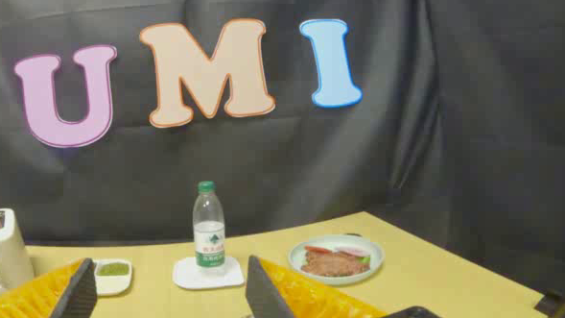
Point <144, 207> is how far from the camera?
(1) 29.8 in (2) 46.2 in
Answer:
1
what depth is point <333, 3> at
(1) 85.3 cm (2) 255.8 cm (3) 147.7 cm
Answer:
1
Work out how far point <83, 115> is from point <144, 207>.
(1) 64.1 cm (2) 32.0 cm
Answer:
2
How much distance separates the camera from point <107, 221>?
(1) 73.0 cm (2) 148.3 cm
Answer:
1
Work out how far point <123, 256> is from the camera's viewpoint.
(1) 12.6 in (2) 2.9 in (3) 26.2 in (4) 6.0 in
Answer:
3
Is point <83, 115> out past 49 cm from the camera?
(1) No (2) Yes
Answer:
2
